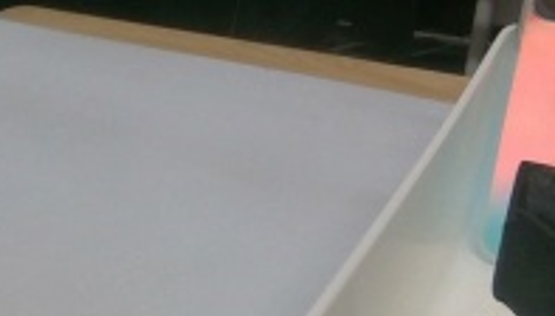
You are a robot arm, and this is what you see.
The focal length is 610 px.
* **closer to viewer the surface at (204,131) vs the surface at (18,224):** surface at (18,224)
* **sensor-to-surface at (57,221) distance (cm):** 31.8
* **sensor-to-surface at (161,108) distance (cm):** 43.8
